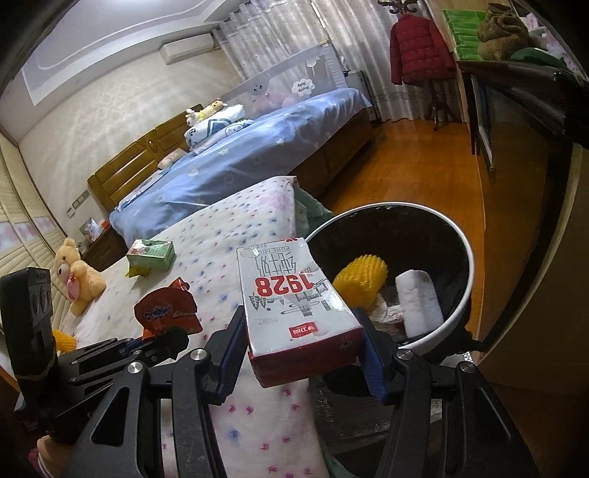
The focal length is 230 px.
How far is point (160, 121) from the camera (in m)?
2.004
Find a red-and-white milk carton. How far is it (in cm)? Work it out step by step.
Position in the image: (295, 305)
Opposite edges: (246, 319), (343, 301)
Size in the image = √((343 − 246)² + (319 − 301)²) = 99 px
Real size ≈ 4.5 cm
Distance from the camera = focal length × real size ÷ size in the image = 230 × 4.5 ÷ 99 = 10.5 cm
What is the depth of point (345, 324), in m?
0.090
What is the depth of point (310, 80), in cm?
153.0
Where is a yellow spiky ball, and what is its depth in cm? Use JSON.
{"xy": [363, 279], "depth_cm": 24.7}
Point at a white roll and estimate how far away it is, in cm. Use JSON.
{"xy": [418, 298], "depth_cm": 22.6}
